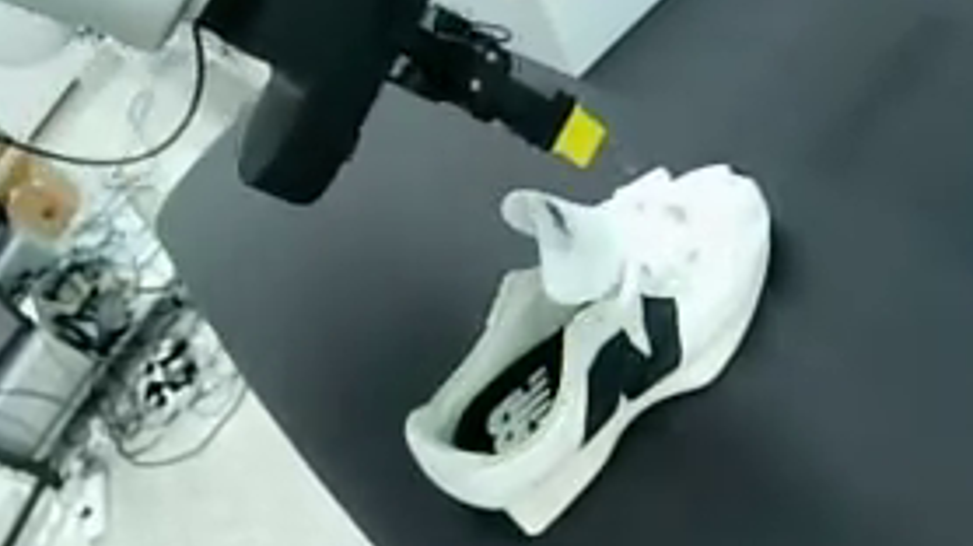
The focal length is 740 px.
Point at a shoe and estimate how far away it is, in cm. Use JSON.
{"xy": [631, 313], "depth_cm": 43.9}
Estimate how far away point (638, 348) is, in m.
0.446
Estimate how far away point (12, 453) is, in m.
1.740
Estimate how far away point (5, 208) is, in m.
2.053
